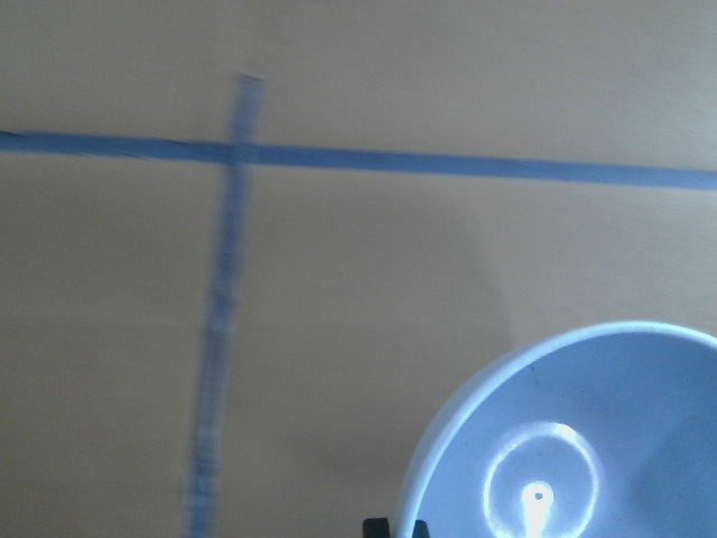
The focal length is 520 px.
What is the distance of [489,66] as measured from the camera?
10.29 inches

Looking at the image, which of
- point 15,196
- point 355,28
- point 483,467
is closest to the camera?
point 483,467

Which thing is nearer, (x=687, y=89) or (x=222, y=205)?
(x=222, y=205)

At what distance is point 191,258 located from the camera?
0.244 meters

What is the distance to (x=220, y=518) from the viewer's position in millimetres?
241

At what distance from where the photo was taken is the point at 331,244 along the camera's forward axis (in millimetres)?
251

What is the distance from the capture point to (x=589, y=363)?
18.1cm

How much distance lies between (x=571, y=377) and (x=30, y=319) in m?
0.227

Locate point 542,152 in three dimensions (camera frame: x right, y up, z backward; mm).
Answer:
(93, 60, -263)

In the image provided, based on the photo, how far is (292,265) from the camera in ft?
0.815

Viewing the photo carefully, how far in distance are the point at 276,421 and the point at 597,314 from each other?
16.8 cm

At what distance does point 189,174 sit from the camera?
9.65 inches

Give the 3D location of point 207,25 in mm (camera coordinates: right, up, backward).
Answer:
(-72, 117, -247)

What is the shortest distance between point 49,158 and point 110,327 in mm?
81

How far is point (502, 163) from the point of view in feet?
0.861

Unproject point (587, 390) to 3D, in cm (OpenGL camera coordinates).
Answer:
(8.3, -4.3, -18.9)

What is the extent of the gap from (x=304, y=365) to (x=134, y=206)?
108 mm

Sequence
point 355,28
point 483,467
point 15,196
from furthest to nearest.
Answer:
point 355,28 → point 15,196 → point 483,467

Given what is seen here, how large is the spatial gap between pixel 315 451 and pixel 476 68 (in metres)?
0.203

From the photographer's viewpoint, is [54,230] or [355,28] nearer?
[54,230]

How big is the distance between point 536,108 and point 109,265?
220mm

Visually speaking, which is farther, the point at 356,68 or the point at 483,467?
the point at 356,68

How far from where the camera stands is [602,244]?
26.3 centimetres
